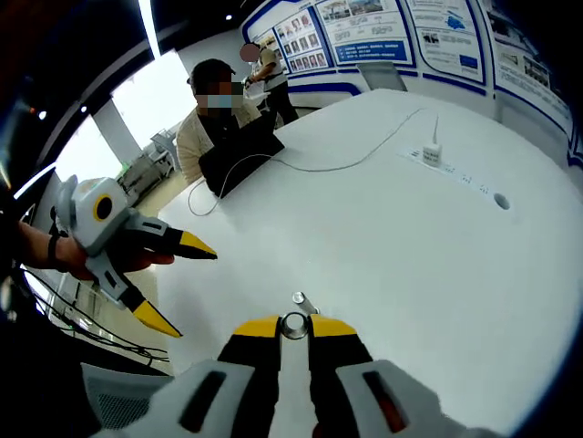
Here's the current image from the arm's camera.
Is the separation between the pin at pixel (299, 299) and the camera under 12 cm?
No

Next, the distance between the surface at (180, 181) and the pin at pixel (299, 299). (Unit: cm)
344.4

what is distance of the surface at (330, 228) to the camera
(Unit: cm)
27.8

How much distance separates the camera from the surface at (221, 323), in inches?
8.9

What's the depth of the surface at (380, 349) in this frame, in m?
0.154

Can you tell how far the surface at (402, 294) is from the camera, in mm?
184

